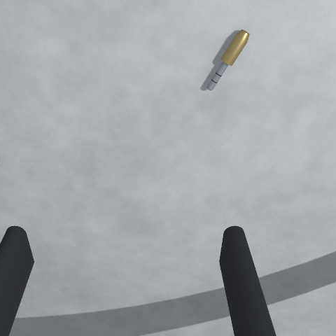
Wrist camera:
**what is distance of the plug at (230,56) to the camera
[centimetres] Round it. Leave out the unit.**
33

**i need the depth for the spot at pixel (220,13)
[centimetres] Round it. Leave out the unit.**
32

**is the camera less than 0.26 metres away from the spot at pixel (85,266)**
No.

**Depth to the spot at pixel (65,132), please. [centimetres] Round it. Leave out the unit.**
39

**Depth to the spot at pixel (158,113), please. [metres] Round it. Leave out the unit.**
0.37

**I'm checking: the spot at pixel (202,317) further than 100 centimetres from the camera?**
No.

